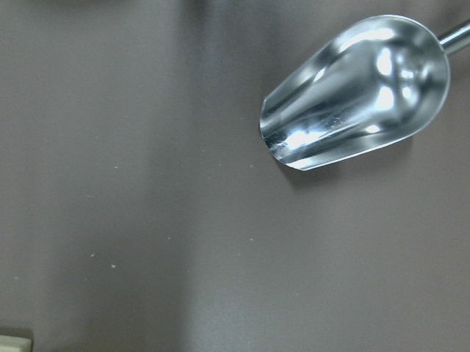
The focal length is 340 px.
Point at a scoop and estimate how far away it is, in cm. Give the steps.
Location: (374, 87)
Edges: (260, 120), (447, 58)
Size in the image = √((447 − 260)² + (120 − 58)²) = 197 px
Actual size ≈ 14.9 cm
Distance = focal length × actual size ÷ size in the image = 340 × 14.9 ÷ 197 = 25.7 cm
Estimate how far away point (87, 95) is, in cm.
29.0
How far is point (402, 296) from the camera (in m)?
0.30
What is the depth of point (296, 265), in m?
0.29
